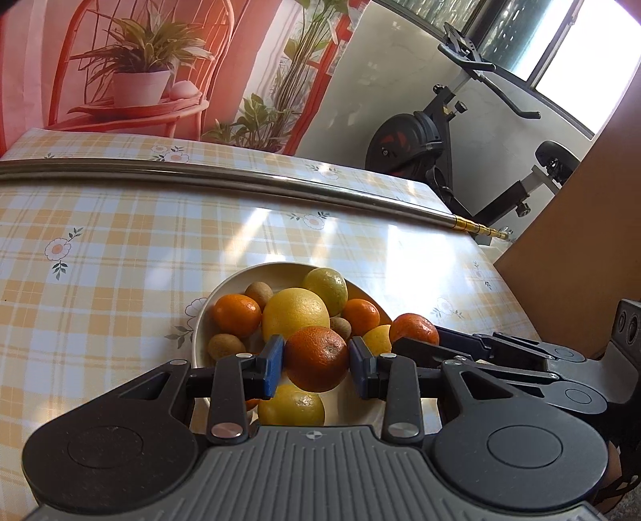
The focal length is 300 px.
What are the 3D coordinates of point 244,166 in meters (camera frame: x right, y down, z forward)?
(-0.108, -0.163, 0.436)

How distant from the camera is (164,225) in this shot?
0.297m

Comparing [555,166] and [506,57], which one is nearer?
[555,166]

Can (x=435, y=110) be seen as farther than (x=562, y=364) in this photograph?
Yes

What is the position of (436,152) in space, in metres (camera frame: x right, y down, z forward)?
(0.512, -0.503, 1.111)

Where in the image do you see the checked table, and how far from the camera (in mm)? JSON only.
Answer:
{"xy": [100, 261], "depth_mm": 234}

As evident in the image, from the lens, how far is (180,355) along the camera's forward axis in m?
0.216

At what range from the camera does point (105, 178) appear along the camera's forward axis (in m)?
0.295

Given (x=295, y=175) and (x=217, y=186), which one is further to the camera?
(x=295, y=175)

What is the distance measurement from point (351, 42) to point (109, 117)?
3.780ft

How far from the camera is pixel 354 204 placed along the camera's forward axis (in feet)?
1.487

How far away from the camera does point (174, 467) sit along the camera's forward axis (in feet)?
0.148

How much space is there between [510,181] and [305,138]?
1.041 metres

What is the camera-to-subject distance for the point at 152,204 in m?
0.309

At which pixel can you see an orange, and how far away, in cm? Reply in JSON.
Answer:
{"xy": [317, 358], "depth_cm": 13.1}

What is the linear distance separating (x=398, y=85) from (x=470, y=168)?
1.911 feet

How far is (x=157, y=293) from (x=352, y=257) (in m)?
0.239

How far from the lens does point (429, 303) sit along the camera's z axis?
382 mm

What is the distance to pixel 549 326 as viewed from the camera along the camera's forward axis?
455 millimetres
